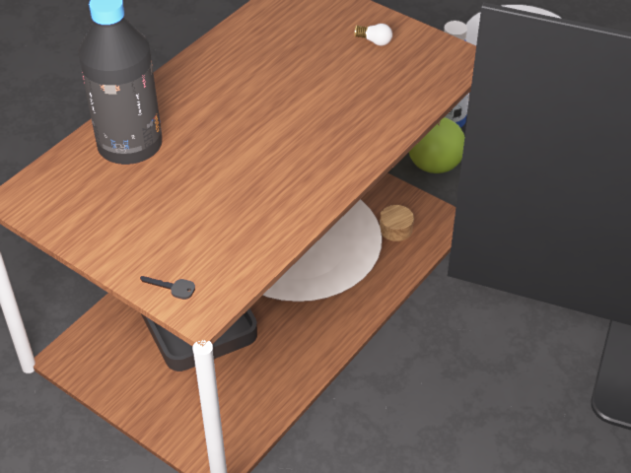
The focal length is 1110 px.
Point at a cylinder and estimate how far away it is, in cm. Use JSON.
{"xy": [396, 223], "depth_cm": 138.5}
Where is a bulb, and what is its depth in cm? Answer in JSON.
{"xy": [375, 33], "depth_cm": 123.3}
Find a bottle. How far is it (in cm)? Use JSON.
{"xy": [119, 86], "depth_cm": 104.5}
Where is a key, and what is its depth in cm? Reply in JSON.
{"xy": [175, 288], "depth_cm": 100.2}
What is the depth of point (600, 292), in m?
1.197
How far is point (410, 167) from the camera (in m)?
1.501
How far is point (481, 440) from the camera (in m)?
1.207
